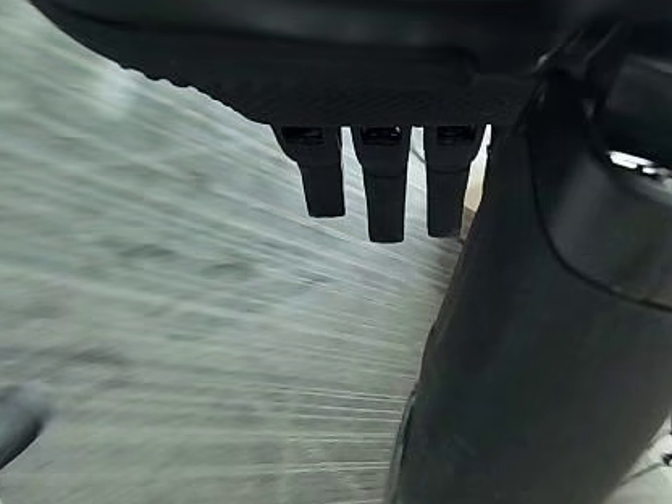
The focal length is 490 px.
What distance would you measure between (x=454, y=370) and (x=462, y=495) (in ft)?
0.088

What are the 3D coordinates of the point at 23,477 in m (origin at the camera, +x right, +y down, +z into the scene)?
(-0.318, 0.232, 0.590)

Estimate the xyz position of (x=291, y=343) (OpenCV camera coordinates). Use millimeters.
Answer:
(-65, 141, 797)

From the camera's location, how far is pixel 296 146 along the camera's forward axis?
5.28 inches

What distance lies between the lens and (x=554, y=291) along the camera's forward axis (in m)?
0.063

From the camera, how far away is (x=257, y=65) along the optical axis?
0.064 metres

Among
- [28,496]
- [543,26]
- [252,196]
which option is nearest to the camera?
[543,26]

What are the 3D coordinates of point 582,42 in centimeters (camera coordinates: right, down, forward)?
(2.9, -2.5, 5.3)

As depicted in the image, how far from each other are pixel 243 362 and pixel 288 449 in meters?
0.147

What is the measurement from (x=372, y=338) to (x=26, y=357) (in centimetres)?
48.4

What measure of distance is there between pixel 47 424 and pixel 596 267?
67.2 cm

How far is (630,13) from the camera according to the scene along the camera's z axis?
4.7cm

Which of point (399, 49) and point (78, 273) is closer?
point (399, 49)

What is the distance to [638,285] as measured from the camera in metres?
0.058

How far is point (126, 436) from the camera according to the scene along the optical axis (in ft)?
2.135

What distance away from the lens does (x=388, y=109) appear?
0.079 m

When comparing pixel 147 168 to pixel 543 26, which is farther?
pixel 147 168

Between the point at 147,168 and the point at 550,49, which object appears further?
the point at 147,168

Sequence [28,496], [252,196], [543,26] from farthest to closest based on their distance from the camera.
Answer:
[252,196], [28,496], [543,26]

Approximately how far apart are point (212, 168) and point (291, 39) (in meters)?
0.740

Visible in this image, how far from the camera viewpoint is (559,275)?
6.2 centimetres

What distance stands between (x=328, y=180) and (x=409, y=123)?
6.9cm

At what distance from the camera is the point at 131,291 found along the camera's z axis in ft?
2.228
